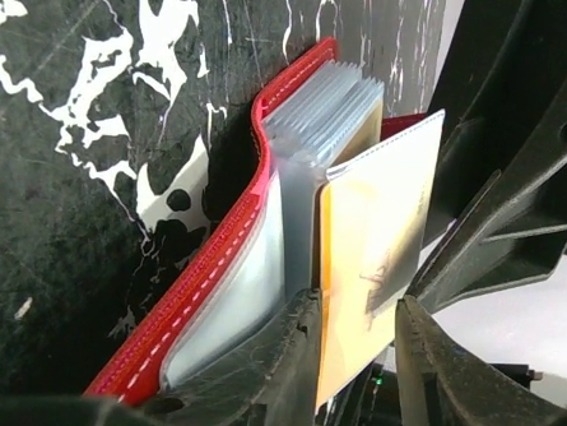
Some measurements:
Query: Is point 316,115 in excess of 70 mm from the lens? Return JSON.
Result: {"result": true}
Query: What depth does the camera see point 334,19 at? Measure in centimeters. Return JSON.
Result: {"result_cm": 20.2}
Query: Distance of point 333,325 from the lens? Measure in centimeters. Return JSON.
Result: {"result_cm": 16.1}
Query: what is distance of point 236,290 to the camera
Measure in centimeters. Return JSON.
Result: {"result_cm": 11.3}
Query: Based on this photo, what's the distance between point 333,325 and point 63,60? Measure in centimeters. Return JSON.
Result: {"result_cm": 10.5}
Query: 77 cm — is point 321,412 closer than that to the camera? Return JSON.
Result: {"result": true}
